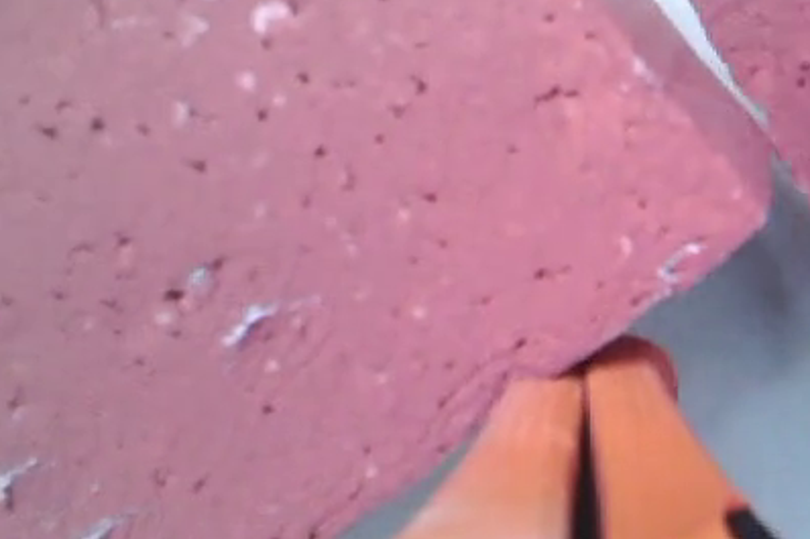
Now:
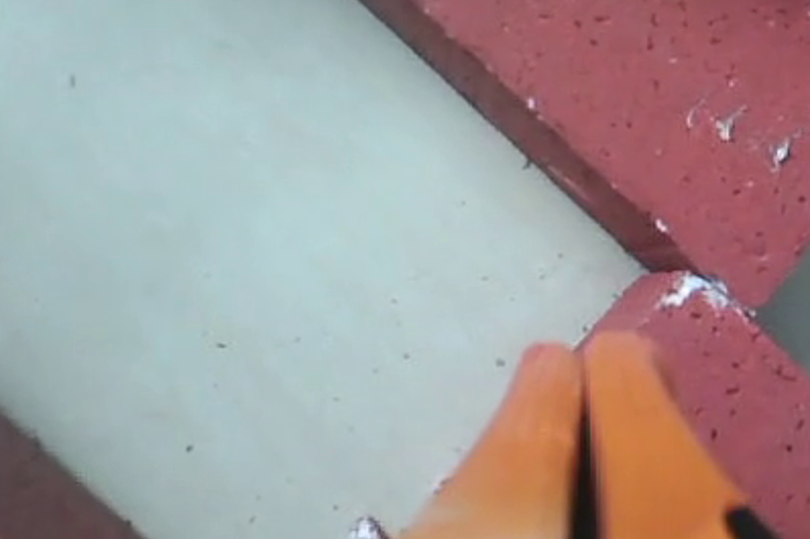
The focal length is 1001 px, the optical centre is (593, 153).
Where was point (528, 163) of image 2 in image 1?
out of view
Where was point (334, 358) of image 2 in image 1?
out of view
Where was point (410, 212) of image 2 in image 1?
out of view
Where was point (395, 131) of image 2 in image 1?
out of view
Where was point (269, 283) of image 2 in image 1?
out of view
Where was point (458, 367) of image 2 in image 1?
out of view
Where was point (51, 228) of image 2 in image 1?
out of view
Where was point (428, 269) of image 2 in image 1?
out of view
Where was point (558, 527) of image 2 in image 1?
on the gripper
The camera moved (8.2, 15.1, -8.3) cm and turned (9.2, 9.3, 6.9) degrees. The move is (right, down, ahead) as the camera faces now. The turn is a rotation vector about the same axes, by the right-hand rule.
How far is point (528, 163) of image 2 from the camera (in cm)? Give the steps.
Same point in image 1: out of view, so can't triangulate
Depth ≈ 24.8 cm
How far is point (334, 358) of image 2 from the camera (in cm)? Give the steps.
Same point in image 1: out of view, so can't triangulate
Depth ≈ 23.6 cm
